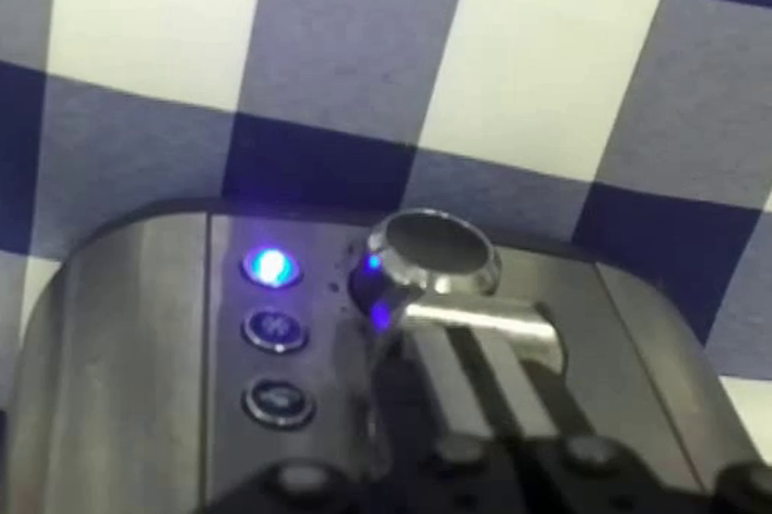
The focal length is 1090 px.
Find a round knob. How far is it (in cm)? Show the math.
Pixel: (426, 248)
Edges: (366, 242), (497, 261)
Span in pixels = sqrt((497 - 366)^2 + (261 - 242)^2) = 132 px
Physical span: about 2.3 cm
Distance = focal length * physical span / span in pixels = 1090 * 2.3 / 132 = 19.0 cm
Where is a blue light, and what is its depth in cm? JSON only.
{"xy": [269, 263], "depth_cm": 20.9}
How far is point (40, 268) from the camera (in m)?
0.253
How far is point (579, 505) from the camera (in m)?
0.119
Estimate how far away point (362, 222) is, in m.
0.227
